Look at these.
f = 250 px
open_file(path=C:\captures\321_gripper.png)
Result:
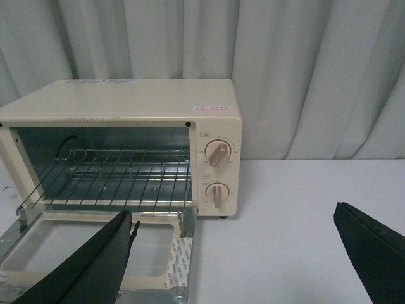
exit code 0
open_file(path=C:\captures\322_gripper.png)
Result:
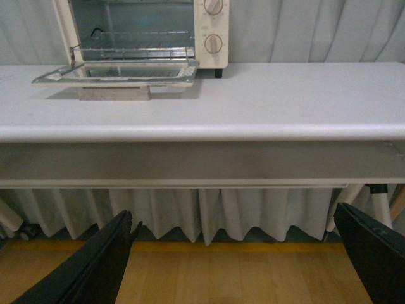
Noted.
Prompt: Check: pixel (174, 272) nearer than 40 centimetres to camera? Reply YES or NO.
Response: NO

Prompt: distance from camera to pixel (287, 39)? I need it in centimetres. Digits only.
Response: 66.7

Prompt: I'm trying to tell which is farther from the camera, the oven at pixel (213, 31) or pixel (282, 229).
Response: pixel (282, 229)

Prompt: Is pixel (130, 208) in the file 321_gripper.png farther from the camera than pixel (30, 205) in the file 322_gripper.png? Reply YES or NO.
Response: NO

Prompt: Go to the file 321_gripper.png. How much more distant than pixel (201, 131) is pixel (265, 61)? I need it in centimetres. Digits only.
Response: 13.9

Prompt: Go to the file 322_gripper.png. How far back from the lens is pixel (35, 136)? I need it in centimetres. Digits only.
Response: 37.8

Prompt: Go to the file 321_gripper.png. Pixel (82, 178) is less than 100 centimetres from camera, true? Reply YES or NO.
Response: YES

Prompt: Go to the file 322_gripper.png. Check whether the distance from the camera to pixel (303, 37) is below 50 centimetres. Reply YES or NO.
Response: NO

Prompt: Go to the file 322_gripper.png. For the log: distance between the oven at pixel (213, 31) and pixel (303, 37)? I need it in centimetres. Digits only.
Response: 28.1

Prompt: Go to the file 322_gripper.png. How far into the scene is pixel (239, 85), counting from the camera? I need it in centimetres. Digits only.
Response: 56.5

